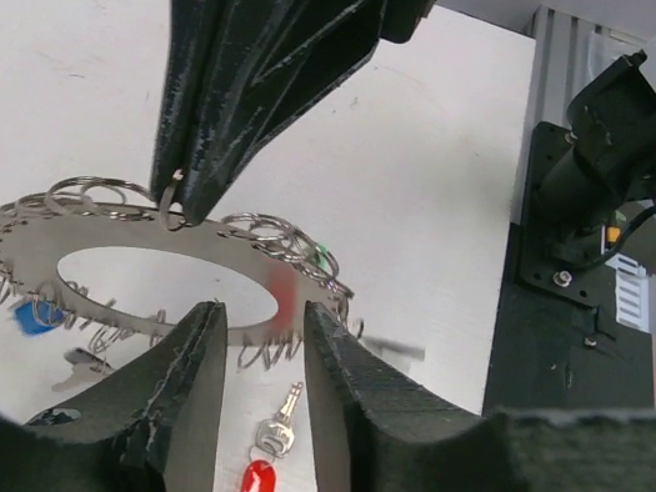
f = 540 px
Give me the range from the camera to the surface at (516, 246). Approximately 478 millimetres.
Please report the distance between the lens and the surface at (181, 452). Approximately 78 millimetres.
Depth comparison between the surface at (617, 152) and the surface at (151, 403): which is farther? The surface at (617, 152).
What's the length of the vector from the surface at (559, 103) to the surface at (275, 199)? Approximately 335 millimetres.
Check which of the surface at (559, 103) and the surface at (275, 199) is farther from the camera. The surface at (559, 103).
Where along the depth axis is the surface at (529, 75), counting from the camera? Approximately 595 millimetres.
